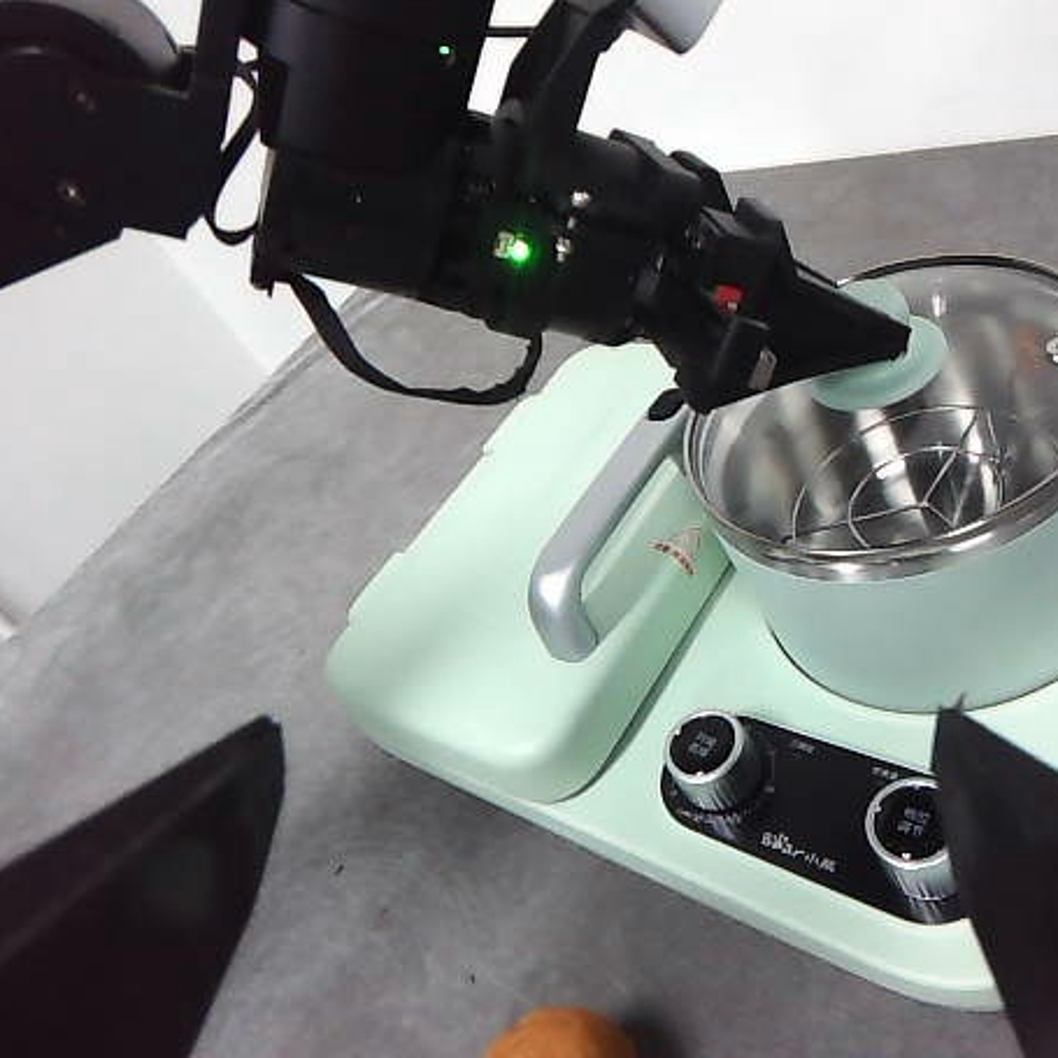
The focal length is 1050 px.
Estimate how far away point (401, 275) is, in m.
0.30
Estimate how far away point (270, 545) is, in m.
0.79
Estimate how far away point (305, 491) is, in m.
0.82
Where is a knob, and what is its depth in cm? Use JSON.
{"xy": [715, 761], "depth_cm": 39.2}
